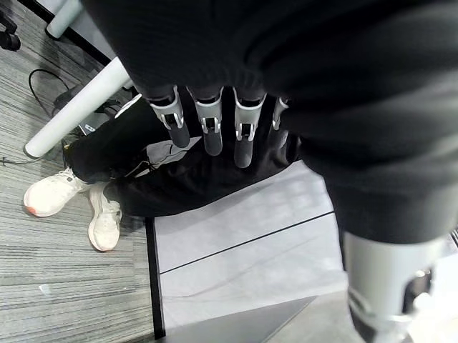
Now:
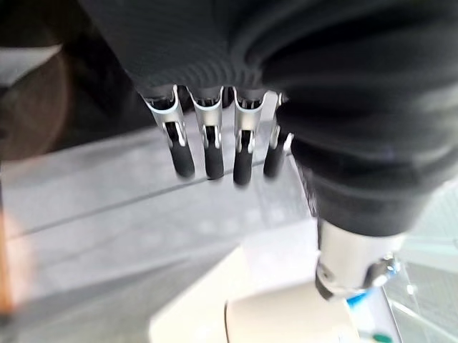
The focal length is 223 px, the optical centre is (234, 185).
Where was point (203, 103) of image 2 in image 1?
on the gripper
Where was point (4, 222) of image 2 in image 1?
[157, 260]
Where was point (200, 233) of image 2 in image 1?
[323, 269]
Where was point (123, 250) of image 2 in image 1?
[251, 284]
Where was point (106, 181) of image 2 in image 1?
[231, 223]
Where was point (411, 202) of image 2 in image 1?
on the gripper
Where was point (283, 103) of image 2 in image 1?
on the gripper
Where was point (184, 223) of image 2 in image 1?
[305, 259]
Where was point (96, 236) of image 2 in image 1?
[228, 272]
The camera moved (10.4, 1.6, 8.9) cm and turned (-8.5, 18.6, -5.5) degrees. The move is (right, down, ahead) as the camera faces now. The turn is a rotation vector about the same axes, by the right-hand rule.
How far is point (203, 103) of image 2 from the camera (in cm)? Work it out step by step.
In image 1: it moves with the camera, so can't triangulate
Depth ≈ 12.5 cm
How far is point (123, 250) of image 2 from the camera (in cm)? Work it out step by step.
In image 1: (251, 284)
Lens distortion: small
With the camera's turn undone = (251, 284) rotated by (8.5, -18.6, 5.5) degrees = (170, 247)
Shift in x = 170 - 123 = 47 px
Pixels from centre = 170 - 234 = -64 px
Depth = (focal length · move right - pixels from centre · move ahead) / shift = (223 · 10.4 - (-64) · 8.9) / 47 = (2319.2 - (-569.6)) / 47 = 2888.8 / 47 = 61.5 cm
